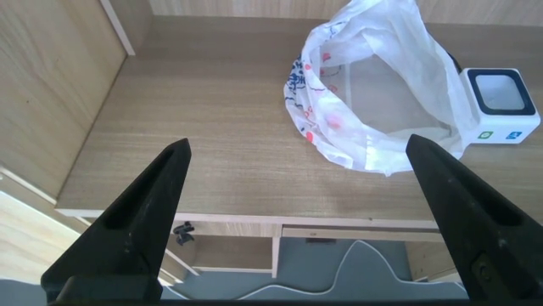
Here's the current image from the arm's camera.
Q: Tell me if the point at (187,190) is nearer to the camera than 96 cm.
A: Yes.
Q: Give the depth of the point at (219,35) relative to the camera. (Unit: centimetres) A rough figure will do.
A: 58
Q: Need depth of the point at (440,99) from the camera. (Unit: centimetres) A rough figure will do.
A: 41
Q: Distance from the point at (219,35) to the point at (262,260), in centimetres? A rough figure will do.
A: 66
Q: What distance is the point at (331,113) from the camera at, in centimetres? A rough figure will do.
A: 38
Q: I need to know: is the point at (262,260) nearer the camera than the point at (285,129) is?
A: No.
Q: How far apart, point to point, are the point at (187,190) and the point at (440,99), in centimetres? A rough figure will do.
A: 39
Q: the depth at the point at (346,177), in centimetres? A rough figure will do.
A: 41
